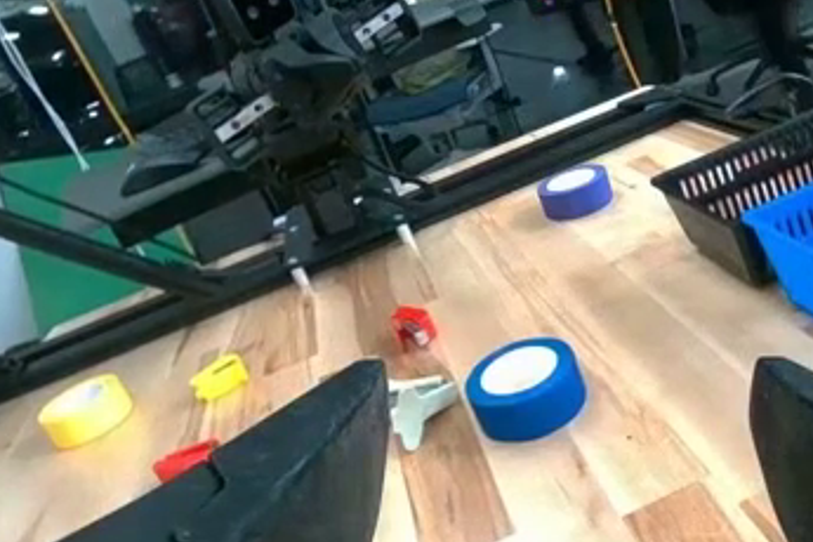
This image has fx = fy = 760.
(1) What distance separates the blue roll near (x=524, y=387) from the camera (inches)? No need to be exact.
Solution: 16
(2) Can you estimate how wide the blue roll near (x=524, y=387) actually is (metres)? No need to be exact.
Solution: 0.06
